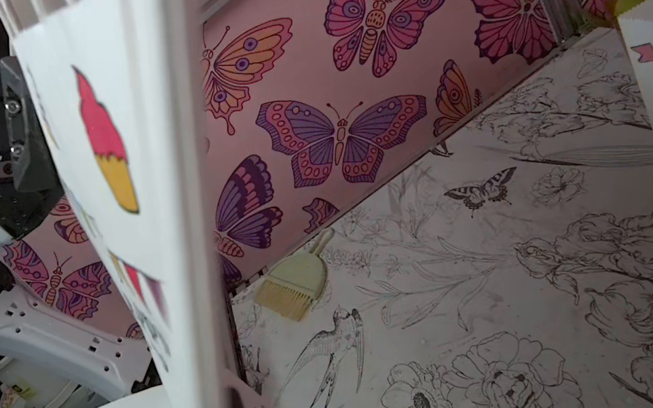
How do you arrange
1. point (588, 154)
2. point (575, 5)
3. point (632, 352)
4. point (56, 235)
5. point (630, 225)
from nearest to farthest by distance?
point (632, 352) < point (630, 225) < point (588, 154) < point (56, 235) < point (575, 5)

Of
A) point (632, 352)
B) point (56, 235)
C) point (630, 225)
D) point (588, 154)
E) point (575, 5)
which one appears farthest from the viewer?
point (575, 5)

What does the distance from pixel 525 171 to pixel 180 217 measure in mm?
668

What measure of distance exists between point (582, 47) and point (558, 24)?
3.82 inches

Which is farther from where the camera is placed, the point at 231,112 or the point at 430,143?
the point at 430,143

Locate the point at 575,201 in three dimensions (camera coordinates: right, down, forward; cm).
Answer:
(26.5, -0.7, 60.2)

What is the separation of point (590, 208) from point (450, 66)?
13.58 inches

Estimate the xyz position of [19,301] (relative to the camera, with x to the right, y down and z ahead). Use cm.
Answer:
(-34.7, 10.6, 46.3)

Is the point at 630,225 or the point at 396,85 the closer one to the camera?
the point at 630,225

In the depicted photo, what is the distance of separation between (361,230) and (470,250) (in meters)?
0.170

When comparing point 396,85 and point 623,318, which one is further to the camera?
point 396,85

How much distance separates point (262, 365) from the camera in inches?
25.86

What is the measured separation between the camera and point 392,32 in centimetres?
78.2

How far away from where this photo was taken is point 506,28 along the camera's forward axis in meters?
0.846

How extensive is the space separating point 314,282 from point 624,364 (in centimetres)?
36.2

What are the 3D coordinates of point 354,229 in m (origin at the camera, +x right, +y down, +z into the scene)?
(0.034, 0.034, 0.758)

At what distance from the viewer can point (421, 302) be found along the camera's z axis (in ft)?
1.980

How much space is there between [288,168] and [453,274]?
1.066ft

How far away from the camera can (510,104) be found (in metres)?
0.771

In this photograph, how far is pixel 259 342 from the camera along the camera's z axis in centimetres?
68.9

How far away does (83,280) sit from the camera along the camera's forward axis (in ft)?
2.529

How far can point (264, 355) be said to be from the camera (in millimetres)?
669

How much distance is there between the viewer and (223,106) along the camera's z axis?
0.733 m
